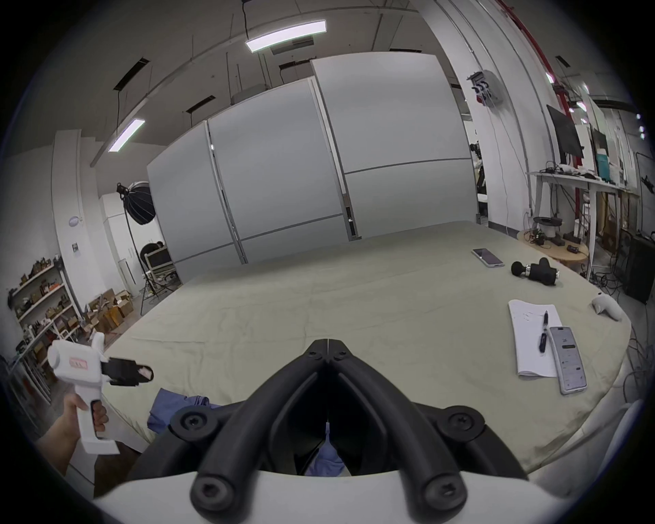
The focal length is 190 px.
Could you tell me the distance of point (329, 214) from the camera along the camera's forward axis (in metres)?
1.534

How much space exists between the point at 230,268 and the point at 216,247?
571 millimetres

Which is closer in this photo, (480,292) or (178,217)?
(480,292)

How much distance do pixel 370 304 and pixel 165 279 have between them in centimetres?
527.8

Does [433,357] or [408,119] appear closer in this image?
[433,357]

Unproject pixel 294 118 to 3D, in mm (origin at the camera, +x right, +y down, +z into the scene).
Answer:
(-262, -1153, 1266)

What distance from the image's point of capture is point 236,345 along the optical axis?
479 millimetres

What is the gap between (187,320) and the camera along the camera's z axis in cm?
66.7

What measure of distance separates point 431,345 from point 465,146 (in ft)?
5.883

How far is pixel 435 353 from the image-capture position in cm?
31.6

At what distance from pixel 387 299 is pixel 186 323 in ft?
2.540

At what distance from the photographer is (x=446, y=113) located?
3.729ft

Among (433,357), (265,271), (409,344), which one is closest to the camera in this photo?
(433,357)

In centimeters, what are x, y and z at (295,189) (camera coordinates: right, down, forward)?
(-25.5, -59.0, 147.7)

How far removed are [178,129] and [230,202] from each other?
8075mm

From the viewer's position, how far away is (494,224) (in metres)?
1.853

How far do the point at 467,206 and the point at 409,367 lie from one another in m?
1.712

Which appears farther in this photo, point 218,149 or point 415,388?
point 218,149

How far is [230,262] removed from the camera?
5.670 feet

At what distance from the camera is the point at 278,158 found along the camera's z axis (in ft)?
4.565

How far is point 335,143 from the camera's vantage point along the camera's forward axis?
132.3 centimetres

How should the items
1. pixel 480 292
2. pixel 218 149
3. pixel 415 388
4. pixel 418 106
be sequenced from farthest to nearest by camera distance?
pixel 218 149
pixel 418 106
pixel 480 292
pixel 415 388

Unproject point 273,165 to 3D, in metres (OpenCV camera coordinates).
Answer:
(-0.437, -0.789, 1.411)
